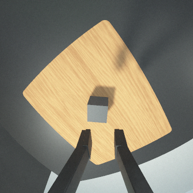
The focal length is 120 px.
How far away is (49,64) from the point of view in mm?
220

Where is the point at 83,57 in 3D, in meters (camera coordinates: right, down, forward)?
(-0.023, -0.068, 0.209)

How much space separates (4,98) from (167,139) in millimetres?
444

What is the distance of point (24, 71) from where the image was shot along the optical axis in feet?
0.760

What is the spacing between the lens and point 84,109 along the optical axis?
0.834 ft

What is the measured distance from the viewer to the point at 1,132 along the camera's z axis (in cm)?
44.6

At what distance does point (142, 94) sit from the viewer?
227 millimetres

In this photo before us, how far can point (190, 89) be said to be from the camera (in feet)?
0.690

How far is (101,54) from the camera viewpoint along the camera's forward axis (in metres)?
0.204

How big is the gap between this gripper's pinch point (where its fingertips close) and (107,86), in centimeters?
10.8

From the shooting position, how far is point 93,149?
30.6cm

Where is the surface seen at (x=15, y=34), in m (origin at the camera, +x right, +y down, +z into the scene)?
(-0.173, -0.128, 0.198)

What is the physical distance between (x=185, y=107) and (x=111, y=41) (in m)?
0.216

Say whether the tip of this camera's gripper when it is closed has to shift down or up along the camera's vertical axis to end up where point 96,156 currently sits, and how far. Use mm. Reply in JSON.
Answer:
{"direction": "down", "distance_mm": 116}

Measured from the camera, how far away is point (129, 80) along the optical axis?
0.717 feet

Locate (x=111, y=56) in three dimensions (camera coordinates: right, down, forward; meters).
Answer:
(0.026, -0.068, 0.204)

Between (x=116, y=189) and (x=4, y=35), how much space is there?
9.300 feet

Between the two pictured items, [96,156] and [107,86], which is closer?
[107,86]

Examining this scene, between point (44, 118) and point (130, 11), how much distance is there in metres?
0.287

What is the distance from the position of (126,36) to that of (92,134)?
0.719 ft

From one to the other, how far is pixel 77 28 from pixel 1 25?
0.616 ft
